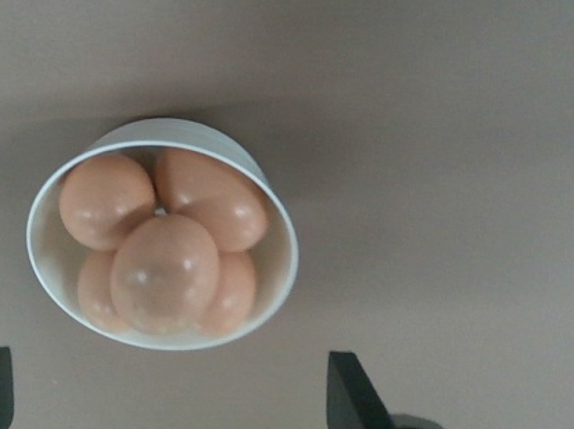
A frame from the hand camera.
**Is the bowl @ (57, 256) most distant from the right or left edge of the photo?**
right

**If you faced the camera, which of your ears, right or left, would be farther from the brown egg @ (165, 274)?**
left

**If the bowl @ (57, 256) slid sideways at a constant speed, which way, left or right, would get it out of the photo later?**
right

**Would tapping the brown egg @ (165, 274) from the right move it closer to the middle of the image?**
no

